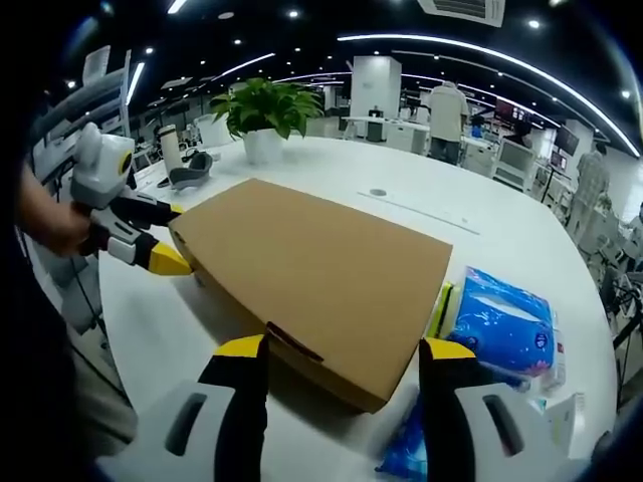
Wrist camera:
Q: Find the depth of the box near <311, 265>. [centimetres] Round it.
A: 15
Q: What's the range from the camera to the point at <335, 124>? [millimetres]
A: 5142
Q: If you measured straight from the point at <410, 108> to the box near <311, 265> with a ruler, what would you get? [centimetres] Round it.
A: 599
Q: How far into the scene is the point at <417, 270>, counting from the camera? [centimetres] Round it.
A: 14
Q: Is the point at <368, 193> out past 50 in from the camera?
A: No.
